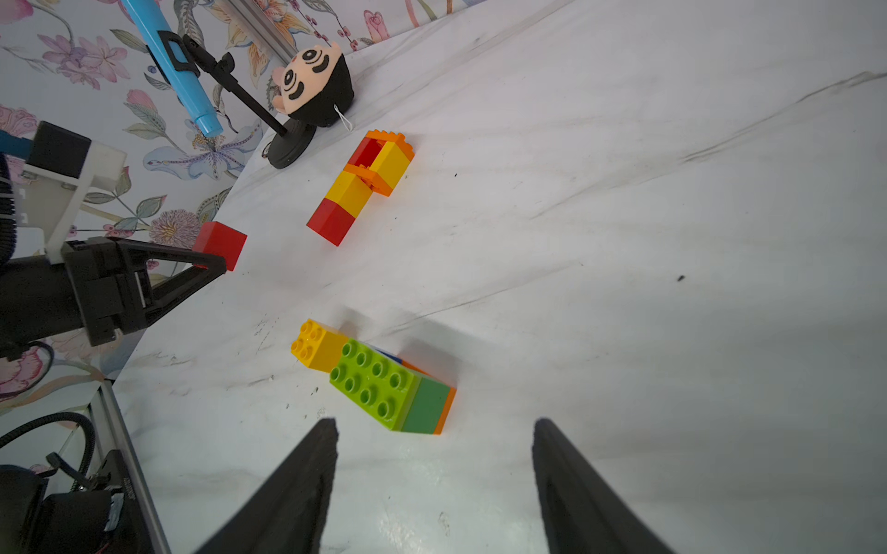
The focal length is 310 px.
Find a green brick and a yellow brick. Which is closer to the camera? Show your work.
Green brick: pixel (380, 385), depth: about 19.2 cm
Yellow brick: pixel (349, 193), depth: about 36.1 cm
Compare the depths: 19.2 < 36.1
Closer to the camera: green brick
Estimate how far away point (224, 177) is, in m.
0.694
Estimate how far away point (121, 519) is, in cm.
35.6
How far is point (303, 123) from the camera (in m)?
0.538
